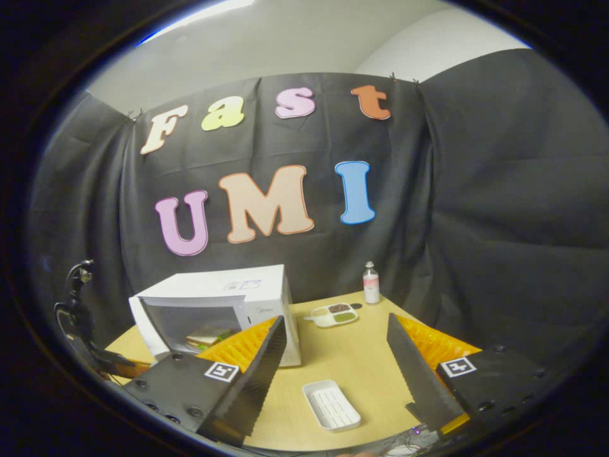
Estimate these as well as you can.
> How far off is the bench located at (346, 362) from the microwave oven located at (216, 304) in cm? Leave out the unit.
37.9
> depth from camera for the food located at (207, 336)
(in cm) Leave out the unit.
45.8
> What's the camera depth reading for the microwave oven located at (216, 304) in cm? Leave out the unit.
41.9
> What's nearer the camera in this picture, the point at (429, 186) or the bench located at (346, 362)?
bench located at (346, 362)
